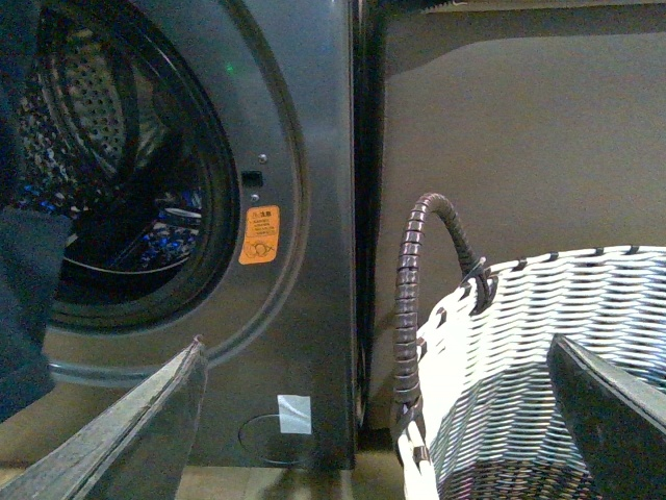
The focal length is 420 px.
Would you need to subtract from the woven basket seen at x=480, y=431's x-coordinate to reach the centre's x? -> yes
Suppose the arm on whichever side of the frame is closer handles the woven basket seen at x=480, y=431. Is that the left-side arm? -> no
